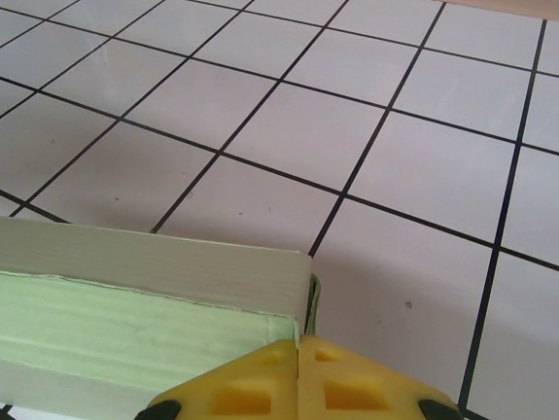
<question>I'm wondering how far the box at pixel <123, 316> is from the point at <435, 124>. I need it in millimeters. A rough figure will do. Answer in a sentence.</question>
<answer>The distance of the point at <435, 124> from the box at pixel <123, 316> is about 274 mm.</answer>
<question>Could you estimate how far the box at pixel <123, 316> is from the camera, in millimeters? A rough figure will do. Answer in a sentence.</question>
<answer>The camera is separated from the box at pixel <123, 316> by 97 mm.</answer>
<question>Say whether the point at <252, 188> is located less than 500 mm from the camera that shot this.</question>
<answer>Yes.</answer>
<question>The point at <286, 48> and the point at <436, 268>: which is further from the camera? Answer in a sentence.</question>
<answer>Measured from the camera, the farther of the point at <286, 48> and the point at <436, 268> is the point at <286, 48>.</answer>
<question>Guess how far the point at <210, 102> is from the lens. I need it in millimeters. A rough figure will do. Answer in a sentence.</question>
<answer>The estimated depth of the point at <210, 102> from the camera is 331 mm.</answer>
